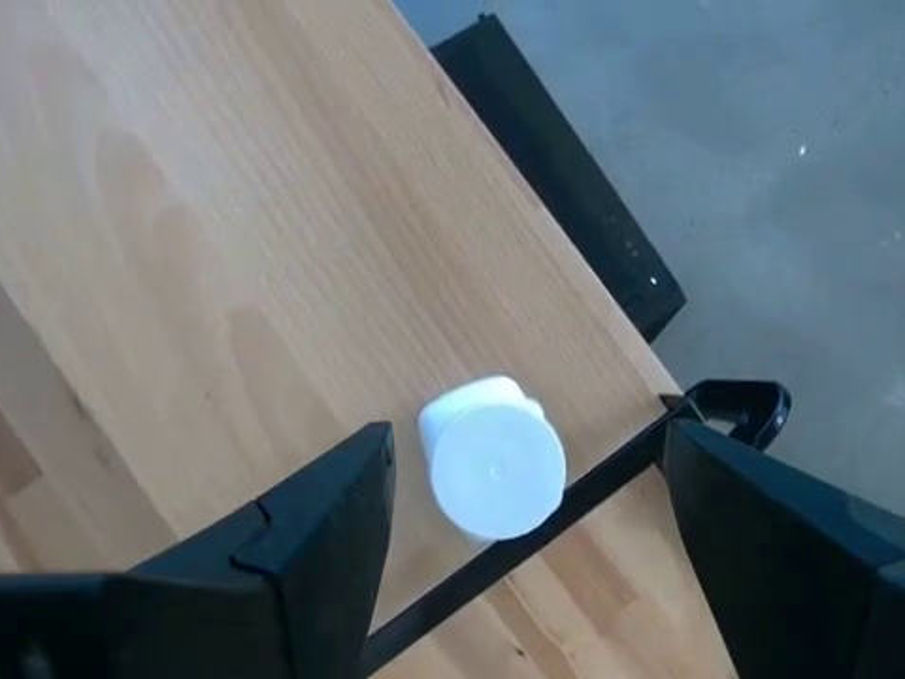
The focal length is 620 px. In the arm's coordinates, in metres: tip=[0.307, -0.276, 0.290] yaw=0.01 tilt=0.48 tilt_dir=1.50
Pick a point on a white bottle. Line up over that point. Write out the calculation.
White bottle: at (493, 459)
Spot straight below the gripper: (509, 433)
Gap right in the picture ~ -0.005 m
Gap up in the picture ~ -0.008 m
Picture right, in the arm's axes = (cos(yaw), sin(yaw)) = (cos(0.01), sin(0.01)) = (1.000, 0.010)
Picture up, in the arm's axes = (-sin(yaw), cos(yaw)) = (-0.010, 1.000)
Move = gap right * picture right + gap up * picture up = -0.005 * (1.000, 0.010) + (-0.008) * (-0.010, 1.000) = (-0.005, -0.008) m
New position = tip + move = (0.307, -0.276) + (-0.005, -0.008) = (0.302, -0.284) m
Distance to move = sqrt((-0.005)**2 + (-0.008)**2) = 0.009 m
Lined up before moving (within 0.02 m)? 0.009 < 0.02, so yes
